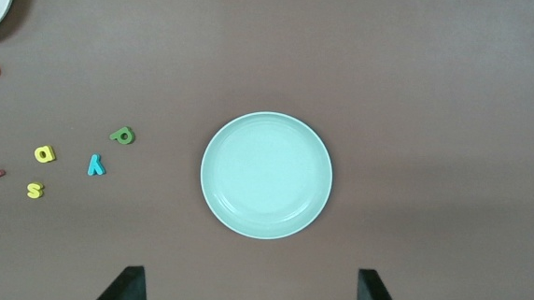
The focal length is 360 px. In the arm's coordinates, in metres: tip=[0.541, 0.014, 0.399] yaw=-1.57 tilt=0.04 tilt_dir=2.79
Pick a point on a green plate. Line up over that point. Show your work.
Green plate: at (266, 174)
Where the gripper would land: (272, 145)
Error right in the image ≈ -0.010 m
Error up in the image ≈ -0.047 m
Image right, in the arm's axes = (cos(yaw), sin(yaw)) = (cos(-1.57), sin(-1.57)) = (0.001, -1.000)
Image up, in the arm's axes = (-sin(yaw), cos(yaw)) = (1.000, 0.001)
Move = error right × image right + error up × image up = -0.010 × (0.001, -1.000) + (-0.047) × (1.000, 0.001) = (-0.047, 0.010) m
Goal = tip + move = (0.541, 0.014) + (-0.047, 0.010) = (0.494, 0.024) m
Length of the move = √((-0.047)² + 0.010²) = 0.048 m
Already lined up (within 0.02 m)? 0.048 ≥ 0.02, so no
